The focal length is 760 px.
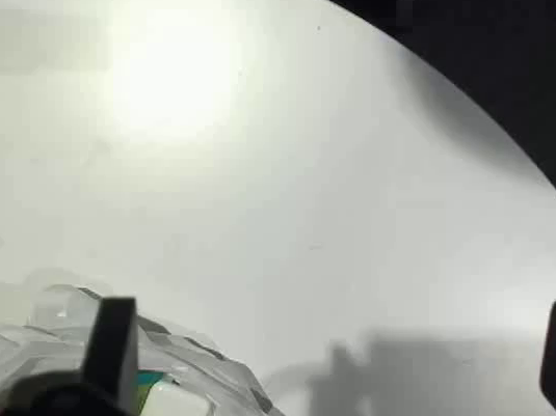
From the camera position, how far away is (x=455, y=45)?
1116 mm

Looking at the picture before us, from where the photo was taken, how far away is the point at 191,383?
532 mm

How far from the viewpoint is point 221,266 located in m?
0.56

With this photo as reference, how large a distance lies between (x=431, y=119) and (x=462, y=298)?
128mm

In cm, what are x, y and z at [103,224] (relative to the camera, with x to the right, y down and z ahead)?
(-13.0, 1.2, 55.5)

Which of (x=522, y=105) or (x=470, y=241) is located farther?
(x=522, y=105)

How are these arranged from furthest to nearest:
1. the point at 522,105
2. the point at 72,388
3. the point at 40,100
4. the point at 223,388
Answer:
the point at 522,105 → the point at 40,100 → the point at 223,388 → the point at 72,388

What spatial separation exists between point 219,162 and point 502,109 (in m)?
0.68

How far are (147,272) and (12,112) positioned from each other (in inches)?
6.12

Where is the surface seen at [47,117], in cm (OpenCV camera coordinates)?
(-17.1, -6.7, 55.1)

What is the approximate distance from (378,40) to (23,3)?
25.9 centimetres

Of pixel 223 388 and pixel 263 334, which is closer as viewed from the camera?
pixel 223 388

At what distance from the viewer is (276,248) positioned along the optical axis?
55.4 centimetres

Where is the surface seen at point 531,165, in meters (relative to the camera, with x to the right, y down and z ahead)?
(0.173, -0.029, 0.548)

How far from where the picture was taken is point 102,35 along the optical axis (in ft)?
1.80

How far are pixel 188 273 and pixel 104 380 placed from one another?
1.431ft

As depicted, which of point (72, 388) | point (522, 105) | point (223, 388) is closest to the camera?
point (72, 388)

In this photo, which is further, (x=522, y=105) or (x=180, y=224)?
(x=522, y=105)

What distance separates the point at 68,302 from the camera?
0.52m

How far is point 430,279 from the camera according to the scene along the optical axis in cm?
55.5

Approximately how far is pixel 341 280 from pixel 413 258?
5.3cm

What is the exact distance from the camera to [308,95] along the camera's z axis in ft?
1.80

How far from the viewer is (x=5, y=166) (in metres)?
0.55
